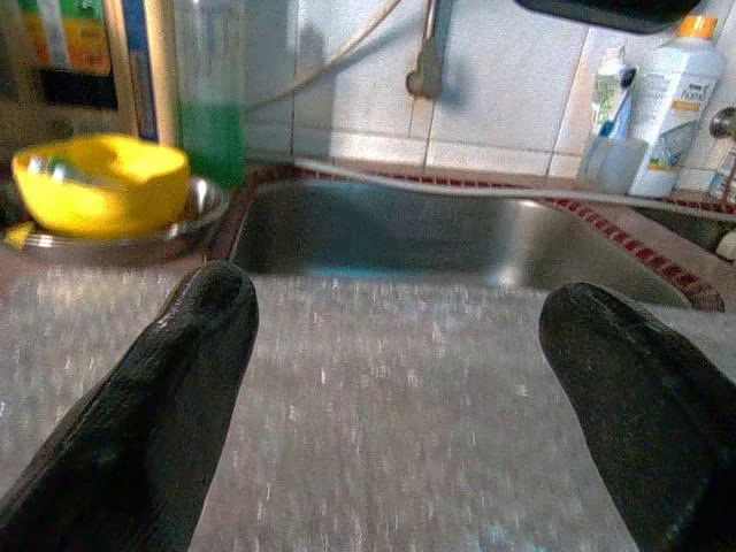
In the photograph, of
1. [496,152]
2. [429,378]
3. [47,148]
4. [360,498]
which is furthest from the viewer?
[496,152]

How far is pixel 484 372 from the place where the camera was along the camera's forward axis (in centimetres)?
22.8

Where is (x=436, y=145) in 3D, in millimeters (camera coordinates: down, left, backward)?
(-187, -93, -662)

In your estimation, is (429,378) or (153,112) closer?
(429,378)

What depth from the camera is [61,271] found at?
0.270 m

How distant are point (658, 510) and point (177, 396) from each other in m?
0.071

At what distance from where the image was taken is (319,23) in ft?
1.884

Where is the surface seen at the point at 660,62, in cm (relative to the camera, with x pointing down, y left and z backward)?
(-27.9, -37.7, -60.1)

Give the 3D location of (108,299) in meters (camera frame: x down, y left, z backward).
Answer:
(0.012, 0.140, -0.249)

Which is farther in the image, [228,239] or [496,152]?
[496,152]

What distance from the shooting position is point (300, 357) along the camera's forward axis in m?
0.223

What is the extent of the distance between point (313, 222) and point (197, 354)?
53.1 cm

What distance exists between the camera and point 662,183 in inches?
25.40

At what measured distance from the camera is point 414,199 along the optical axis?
599 millimetres

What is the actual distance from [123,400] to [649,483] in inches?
3.00

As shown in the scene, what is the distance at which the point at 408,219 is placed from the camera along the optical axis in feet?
2.000

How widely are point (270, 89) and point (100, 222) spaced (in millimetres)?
374

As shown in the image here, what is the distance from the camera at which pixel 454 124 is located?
0.653 m

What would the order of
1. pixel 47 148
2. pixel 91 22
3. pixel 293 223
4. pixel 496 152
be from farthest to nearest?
pixel 496 152
pixel 293 223
pixel 91 22
pixel 47 148

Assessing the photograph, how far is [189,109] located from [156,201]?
16.8 cm

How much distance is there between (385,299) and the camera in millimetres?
276

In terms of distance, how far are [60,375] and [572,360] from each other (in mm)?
201

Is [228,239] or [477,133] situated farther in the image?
[477,133]
